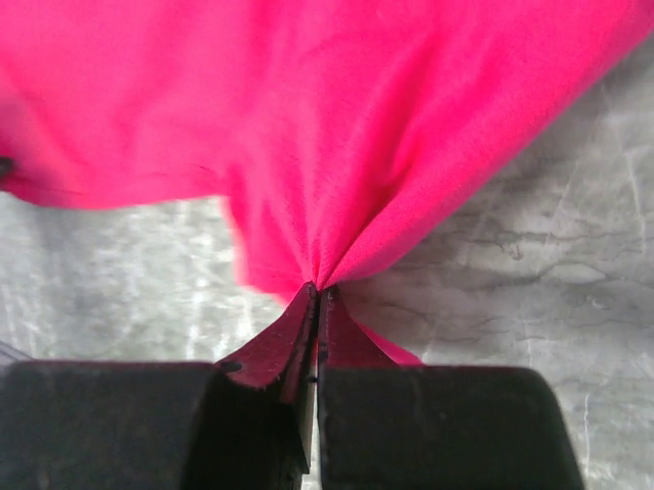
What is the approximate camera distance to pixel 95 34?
10.22 inches

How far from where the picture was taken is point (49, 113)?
315mm

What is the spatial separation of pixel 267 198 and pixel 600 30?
5.82 inches

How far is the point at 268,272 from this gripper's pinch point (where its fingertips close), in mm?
76

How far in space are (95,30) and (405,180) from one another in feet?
0.773

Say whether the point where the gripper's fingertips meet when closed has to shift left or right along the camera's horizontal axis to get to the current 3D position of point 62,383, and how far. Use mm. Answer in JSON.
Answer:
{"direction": "left", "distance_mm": 17}

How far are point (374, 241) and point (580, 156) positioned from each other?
80mm

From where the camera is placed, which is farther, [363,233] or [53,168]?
[53,168]

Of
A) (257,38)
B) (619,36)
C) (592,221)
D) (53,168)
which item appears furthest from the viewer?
(53,168)

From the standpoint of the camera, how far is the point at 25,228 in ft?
1.377

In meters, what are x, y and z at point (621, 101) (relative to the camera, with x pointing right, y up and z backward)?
(0.094, 0.046, -0.130)

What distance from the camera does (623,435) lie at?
15.5 centimetres

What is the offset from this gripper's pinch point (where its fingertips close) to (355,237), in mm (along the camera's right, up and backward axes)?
(14, 21, -20)

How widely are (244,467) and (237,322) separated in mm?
227

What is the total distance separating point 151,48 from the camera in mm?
233

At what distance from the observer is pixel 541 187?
0.489 feet

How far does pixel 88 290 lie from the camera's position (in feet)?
1.228

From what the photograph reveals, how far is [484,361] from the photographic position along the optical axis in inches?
7.03

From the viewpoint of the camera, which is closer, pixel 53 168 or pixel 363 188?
pixel 363 188

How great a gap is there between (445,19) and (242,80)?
0.343 feet

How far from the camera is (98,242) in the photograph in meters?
0.340

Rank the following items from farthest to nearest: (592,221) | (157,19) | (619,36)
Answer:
(157,19), (592,221), (619,36)

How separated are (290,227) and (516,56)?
0.371 ft

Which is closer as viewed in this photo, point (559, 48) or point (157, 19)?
point (559, 48)

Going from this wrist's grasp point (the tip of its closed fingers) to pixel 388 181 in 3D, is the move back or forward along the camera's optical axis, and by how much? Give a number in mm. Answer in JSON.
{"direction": "forward", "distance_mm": 20}

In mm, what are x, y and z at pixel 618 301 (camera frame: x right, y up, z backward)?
(103, -21, -145)

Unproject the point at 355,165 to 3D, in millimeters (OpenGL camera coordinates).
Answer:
(8, 32, -166)
